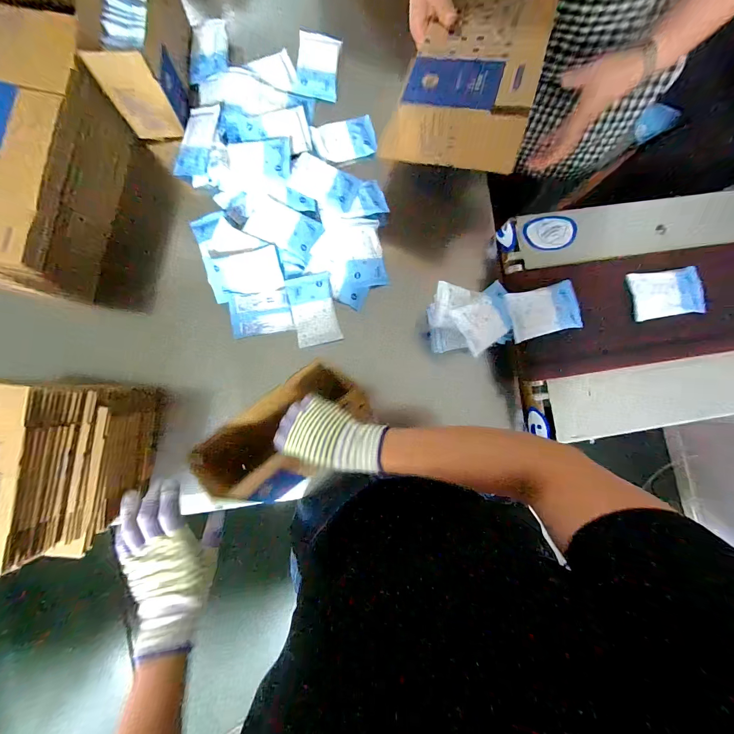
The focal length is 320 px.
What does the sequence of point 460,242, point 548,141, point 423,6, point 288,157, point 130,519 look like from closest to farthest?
point 130,519
point 423,6
point 548,141
point 288,157
point 460,242

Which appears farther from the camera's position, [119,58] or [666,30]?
[119,58]

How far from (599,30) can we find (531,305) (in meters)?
0.47

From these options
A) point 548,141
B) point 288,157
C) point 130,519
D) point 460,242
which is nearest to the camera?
point 130,519

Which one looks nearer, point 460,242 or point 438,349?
point 438,349

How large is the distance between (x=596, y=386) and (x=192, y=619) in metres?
0.72

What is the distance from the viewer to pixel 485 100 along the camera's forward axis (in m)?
0.42

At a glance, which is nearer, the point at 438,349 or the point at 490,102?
the point at 490,102

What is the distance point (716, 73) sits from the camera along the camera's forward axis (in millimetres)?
944

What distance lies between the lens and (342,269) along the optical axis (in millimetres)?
648

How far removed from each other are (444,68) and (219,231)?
18.03 inches

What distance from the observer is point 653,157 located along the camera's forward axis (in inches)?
43.35

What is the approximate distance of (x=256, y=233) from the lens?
62.2 cm

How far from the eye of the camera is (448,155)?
48.3 cm

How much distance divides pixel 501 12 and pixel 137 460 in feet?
3.08

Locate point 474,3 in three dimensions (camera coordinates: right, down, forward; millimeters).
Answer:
(163, -551, 490)

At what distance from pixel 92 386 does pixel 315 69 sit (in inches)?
30.83

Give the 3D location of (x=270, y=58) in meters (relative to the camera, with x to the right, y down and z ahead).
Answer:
(-0.209, -0.668, 0.700)

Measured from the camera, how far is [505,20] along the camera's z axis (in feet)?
1.54

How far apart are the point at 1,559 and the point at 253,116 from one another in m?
0.81

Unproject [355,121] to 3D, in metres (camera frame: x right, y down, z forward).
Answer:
(-0.025, -0.532, 0.703)

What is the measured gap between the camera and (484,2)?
19.21 inches

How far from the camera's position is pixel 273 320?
2.110 feet
